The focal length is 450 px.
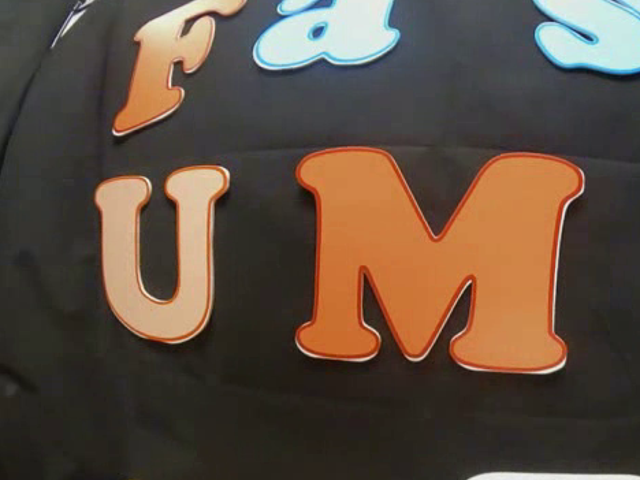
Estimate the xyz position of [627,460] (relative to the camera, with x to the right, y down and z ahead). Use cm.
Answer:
(38.5, 31.9, 39.0)

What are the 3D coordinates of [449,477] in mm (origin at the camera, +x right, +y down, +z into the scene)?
(159, 361, 485)

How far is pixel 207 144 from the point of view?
24.85 inches

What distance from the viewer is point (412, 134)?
20.53 inches

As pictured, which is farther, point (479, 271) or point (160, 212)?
point (160, 212)

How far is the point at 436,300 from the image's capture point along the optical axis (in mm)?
496

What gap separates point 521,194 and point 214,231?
41.4 centimetres

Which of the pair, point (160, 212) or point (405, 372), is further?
point (160, 212)

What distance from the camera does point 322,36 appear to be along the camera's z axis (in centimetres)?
58.4

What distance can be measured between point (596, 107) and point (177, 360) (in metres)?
0.721

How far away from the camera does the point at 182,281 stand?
2.090ft

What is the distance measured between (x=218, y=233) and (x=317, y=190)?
164mm

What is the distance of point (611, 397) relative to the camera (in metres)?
0.410

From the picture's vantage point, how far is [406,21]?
0.539 m

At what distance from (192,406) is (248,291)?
0.809 feet

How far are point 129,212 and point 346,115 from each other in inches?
15.47

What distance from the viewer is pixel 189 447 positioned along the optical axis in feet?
2.123

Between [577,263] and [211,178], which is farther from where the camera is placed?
[211,178]

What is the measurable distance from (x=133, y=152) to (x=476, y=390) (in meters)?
0.680

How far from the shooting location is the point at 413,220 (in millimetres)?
510

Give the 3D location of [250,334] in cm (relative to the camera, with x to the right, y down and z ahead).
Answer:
(-10.0, 14.4, 59.4)
